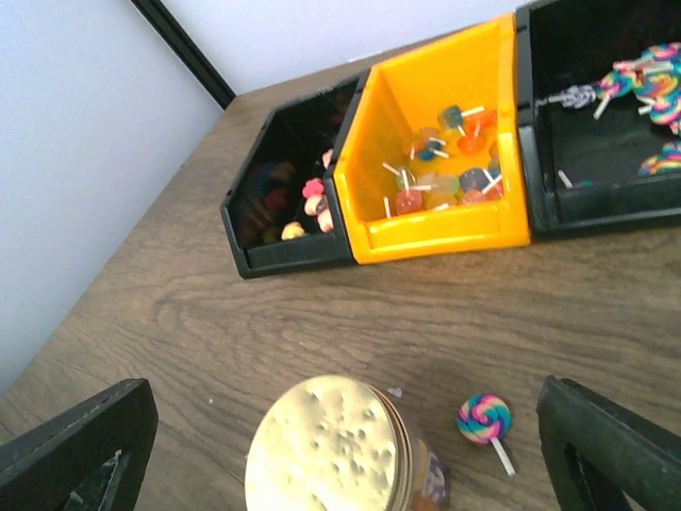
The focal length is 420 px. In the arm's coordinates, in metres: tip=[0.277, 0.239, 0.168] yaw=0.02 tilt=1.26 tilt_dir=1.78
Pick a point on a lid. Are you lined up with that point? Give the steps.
Lid: pixel (322, 447)
Spot straight below the gripper: below the picture
Gap right in the picture ~ -0.060 m
Gap up in the picture ~ 0.027 m
Picture right, in the arm's axes = (cos(yaw), sin(yaw)) = (cos(0.02), sin(0.02)) = (1.000, 0.020)
Picture up, in the arm's axes = (-sin(yaw), cos(yaw)) = (-0.020, 1.000)
Move = gap right * picture right + gap up * picture up = -0.060 * (1.000, 0.020) + 0.027 * (-0.020, 1.000) = (-0.061, 0.026) m
Goal = tip + move = (0.277, 0.239) + (-0.061, 0.026) = (0.216, 0.265) m
Length of the move = sqrt((-0.061)**2 + 0.026**2) = 0.066 m
Lined up (within 0.02 m)? 0.066 >= 0.02, so no
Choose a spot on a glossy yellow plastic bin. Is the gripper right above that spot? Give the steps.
Glossy yellow plastic bin: pixel (464, 69)
Spot straight below the gripper: below the picture
Gap right in the picture ~ 0.062 m
Gap up in the picture ~ 0.309 m
Picture right, in the arm's axes = (cos(yaw), sin(yaw)) = (cos(0.02), sin(0.02)) = (1.000, 0.020)
Picture up, in the arm's axes = (-sin(yaw), cos(yaw)) = (-0.020, 1.000)
Move = gap right * picture right + gap up * picture up = 0.062 * (1.000, 0.020) + 0.309 * (-0.020, 1.000) = (0.056, 0.310) m
Goal = tip + move = (0.277, 0.239) + (0.056, 0.310) = (0.333, 0.549) m
Length of the move = sqrt(0.056**2 + 0.310**2) = 0.315 m
Lined up (within 0.02 m)? 0.315 >= 0.02, so no
